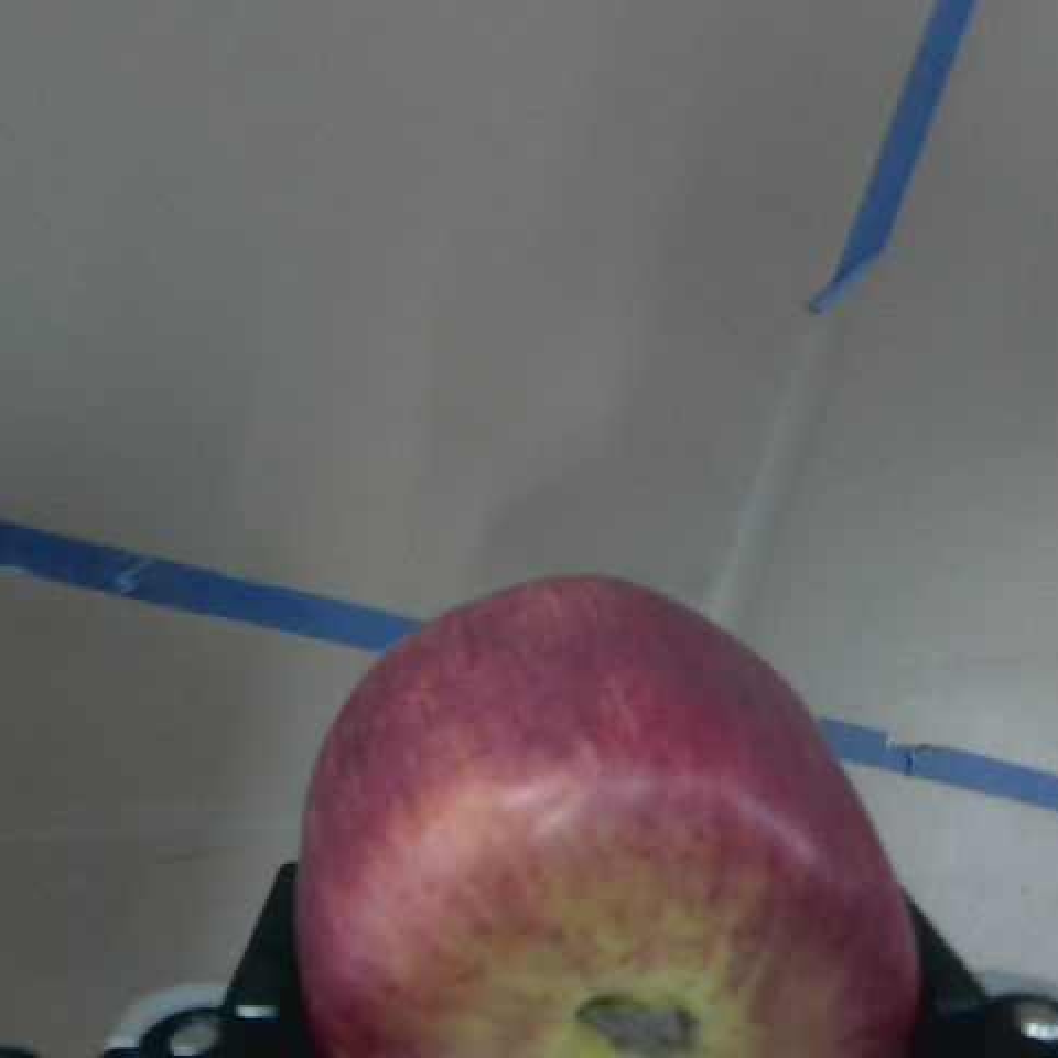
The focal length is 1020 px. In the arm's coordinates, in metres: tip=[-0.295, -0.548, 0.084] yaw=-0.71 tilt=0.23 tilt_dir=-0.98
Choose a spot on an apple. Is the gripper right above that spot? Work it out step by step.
Apple: at (587, 838)
Where the gripper would land: (470, 713)
Gap right in the image ≈ -0.010 m, after correcting for the viewing angle (in raw pixels, the point is right of the landing spot)
Gap up in the image ≈ 0.031 m, after correcting for the viewing angle (in raw pixels, the point is below the landing spot)
Image right, in the arm's axes = (cos(yaw), sin(yaw)) = (cos(-0.71), sin(-0.71)) = (0.758, -0.652)
Image up, in the arm's axes = (-sin(yaw), cos(yaw)) = (0.652, 0.758)
Move = gap right × image right + gap up × image up = -0.010 × (0.758, -0.652) + 0.031 × (0.652, 0.758) = (0.013, 0.030) m
New position = tip + move = (-0.295, -0.548) + (0.013, 0.030) = (-0.282, -0.518) m
Length of the move = √(0.013² + 0.030²) = 0.033 m
Lined up (within 0.02 m)? 0.033 ≥ 0.02, so no
